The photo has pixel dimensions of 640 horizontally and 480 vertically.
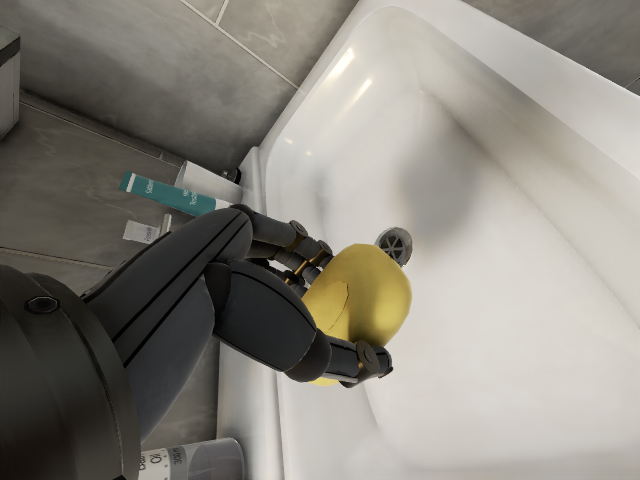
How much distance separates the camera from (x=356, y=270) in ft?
0.434

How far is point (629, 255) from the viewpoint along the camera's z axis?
15.1cm

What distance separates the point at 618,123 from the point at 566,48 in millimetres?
600

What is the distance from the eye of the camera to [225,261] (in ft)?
0.285

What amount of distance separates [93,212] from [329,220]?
1.133ft

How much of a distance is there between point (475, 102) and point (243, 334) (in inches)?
11.05

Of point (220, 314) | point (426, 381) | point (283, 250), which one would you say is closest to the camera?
point (220, 314)

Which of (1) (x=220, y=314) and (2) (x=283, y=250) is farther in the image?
(2) (x=283, y=250)

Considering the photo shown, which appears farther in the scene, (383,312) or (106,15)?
(106,15)

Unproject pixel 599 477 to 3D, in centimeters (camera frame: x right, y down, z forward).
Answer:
(16.0, 13.6, 15.4)

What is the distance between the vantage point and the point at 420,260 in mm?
301

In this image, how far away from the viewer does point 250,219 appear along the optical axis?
0.395ft

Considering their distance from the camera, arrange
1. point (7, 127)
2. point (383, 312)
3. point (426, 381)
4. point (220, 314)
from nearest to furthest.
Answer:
point (220, 314) < point (383, 312) < point (426, 381) < point (7, 127)

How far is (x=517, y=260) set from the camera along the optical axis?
22.9 cm

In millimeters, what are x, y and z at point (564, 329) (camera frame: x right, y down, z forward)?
(177, 65, 195)

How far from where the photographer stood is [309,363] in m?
0.087

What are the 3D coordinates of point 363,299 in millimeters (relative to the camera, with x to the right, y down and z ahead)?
(20, 27, 124)

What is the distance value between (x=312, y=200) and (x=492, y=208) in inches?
10.98

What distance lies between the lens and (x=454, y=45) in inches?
9.01

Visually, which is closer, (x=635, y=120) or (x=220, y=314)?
(x=220, y=314)

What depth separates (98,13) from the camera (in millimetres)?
368

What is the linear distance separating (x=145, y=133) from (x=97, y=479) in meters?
0.602

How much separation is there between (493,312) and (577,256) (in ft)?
0.241
